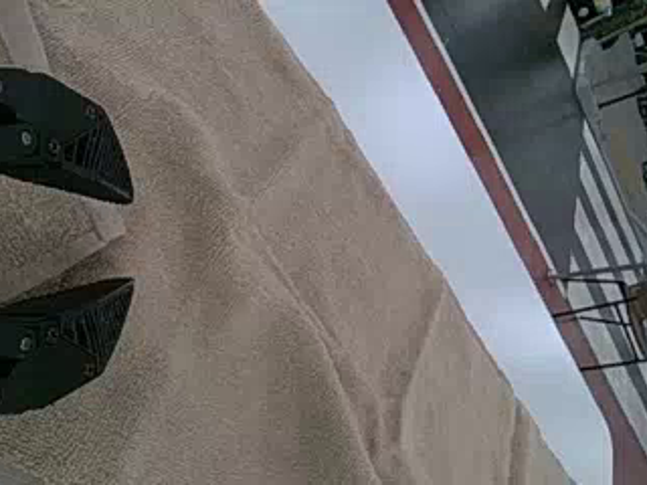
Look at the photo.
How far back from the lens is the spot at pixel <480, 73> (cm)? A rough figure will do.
328 centimetres
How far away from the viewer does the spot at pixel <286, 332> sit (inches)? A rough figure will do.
11 inches
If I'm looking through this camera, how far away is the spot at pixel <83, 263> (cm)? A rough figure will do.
20 centimetres
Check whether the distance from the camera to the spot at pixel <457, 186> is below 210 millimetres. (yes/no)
No
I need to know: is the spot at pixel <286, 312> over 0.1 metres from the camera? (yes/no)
Yes
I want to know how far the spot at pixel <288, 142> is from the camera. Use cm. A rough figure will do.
32 centimetres
